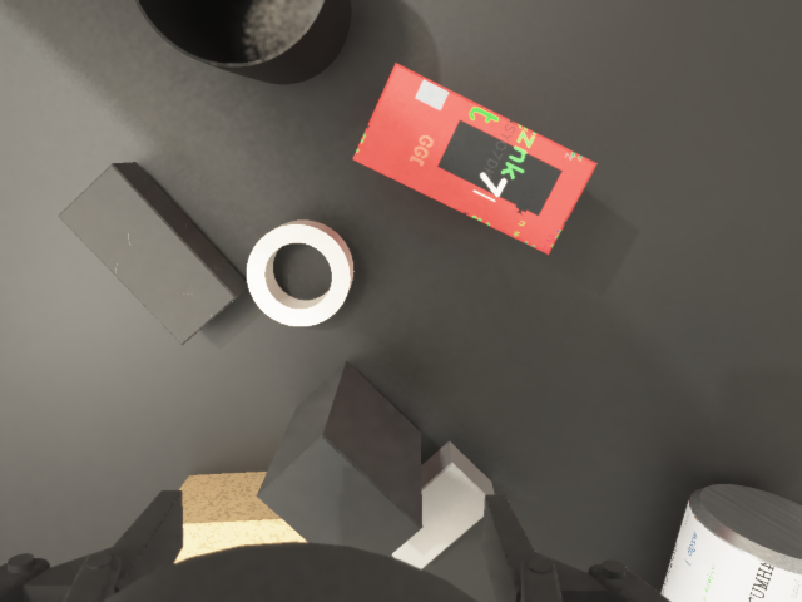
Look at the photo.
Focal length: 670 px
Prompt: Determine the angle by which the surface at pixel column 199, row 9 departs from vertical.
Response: approximately 2 degrees

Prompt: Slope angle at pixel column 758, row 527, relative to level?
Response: approximately 90 degrees

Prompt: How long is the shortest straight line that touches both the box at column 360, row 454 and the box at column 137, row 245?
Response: approximately 6.1 cm

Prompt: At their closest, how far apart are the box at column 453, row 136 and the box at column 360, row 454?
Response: approximately 9.9 cm

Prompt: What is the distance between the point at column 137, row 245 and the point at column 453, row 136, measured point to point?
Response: approximately 16.3 cm

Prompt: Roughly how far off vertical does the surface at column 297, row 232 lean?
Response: approximately 90 degrees

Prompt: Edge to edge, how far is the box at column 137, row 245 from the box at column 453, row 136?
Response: approximately 8.8 cm

